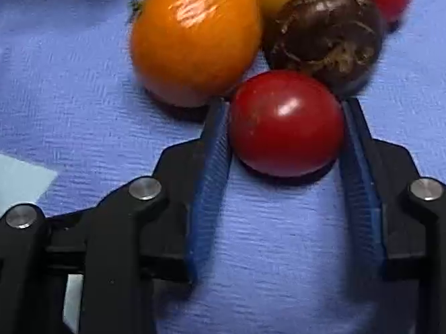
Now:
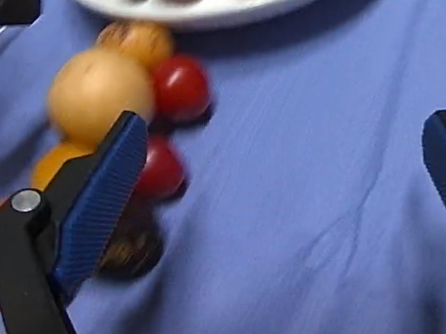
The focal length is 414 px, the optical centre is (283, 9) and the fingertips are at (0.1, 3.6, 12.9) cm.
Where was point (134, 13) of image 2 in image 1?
out of view
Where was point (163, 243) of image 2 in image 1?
[381, 66]
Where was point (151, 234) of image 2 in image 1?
[374, 53]
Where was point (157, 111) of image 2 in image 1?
out of view
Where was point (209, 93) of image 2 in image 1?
out of view
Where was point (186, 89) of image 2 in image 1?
out of view
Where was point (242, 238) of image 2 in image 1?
out of view
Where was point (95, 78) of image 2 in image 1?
out of view
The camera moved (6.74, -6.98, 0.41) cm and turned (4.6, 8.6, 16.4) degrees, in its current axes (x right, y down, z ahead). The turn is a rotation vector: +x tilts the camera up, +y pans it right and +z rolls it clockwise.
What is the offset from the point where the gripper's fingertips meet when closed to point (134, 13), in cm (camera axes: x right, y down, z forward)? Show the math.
In image 1: out of view, so can't triangulate
Estimated depth: about 19.8 cm
Right of the camera: about -7.4 cm
Down from the camera: about 0.2 cm
From the fingertips = (right, down, depth) - fingertips = (-7.4, 0.2, 19.8) - (0.1, 3.6, 12.9) = (-7.5, -3.4, 6.9) cm
Between the fingers? no
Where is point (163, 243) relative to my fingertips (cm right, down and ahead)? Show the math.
In image 1: (381, 66)
Lens distortion: too large to triangulate
Estimated depth: about 14.6 cm
Right of the camera: about -4.9 cm
Down from the camera: about 9.6 cm
From the fingertips = (right, down, depth) - fingertips = (-4.9, 9.6, 14.6) - (0.1, 3.6, 12.9) = (-5.0, 6.0, 1.7) cm
Between the fingers? no
